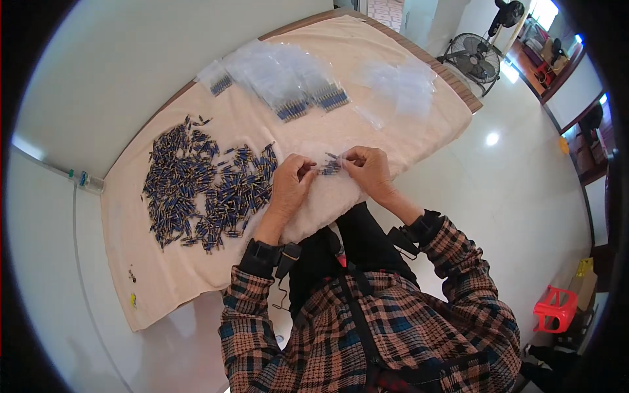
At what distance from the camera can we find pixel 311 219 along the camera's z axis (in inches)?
15.22

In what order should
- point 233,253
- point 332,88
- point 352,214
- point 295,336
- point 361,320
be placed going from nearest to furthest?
point 361,320
point 295,336
point 233,253
point 332,88
point 352,214

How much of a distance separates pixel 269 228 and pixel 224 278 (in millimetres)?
179

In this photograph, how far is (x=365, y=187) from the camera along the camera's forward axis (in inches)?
13.57

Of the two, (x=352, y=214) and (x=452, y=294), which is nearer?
(x=452, y=294)

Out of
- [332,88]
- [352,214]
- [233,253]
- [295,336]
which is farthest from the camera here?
[352,214]

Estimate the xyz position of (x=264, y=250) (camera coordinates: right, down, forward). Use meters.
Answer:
(-0.087, 0.087, 0.337)

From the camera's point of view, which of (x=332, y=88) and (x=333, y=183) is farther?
(x=332, y=88)

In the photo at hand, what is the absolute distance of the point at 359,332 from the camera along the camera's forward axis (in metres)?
0.213

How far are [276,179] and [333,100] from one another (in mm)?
239

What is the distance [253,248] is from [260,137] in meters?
0.254

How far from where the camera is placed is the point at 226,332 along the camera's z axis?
26.4 centimetres

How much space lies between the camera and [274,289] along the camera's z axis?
1.409 metres

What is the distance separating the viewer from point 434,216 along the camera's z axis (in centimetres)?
31.2

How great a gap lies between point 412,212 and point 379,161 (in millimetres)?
105

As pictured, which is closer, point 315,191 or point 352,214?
point 315,191

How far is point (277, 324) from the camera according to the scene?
3.664 ft

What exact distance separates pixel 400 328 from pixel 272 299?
1.329 m

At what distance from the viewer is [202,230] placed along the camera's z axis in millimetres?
408

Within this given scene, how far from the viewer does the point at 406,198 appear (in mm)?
1124

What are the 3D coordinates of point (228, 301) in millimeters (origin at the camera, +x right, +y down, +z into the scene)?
(-152, 179, 300)

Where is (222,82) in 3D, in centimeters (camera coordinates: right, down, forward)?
(-28.4, -36.1, 49.5)

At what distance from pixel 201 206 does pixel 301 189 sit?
258 millimetres
